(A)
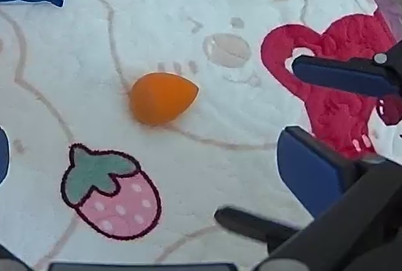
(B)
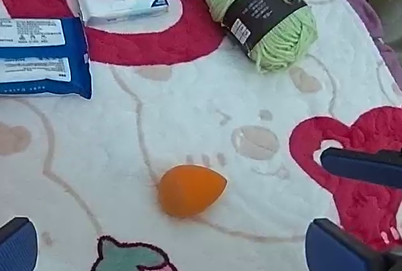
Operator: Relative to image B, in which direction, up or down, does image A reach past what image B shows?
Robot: Down
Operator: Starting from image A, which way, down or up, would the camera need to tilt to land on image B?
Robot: Up
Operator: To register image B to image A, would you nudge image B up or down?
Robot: Up
